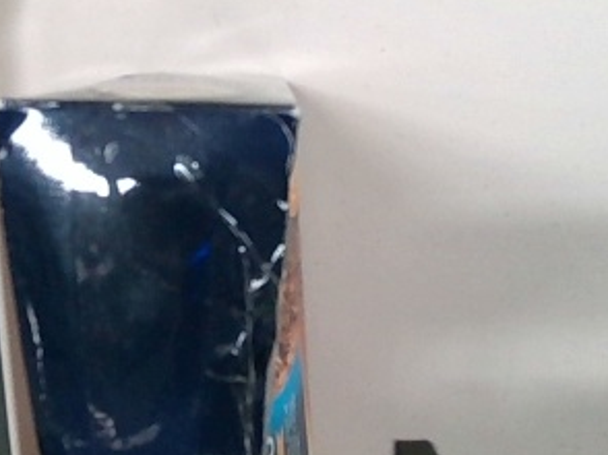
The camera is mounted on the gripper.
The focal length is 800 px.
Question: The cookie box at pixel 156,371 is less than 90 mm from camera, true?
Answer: No

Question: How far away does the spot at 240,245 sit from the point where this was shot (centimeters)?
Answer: The camera is 11 cm from the spot at 240,245.

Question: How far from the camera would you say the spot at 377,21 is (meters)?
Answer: Around 0.18 m.

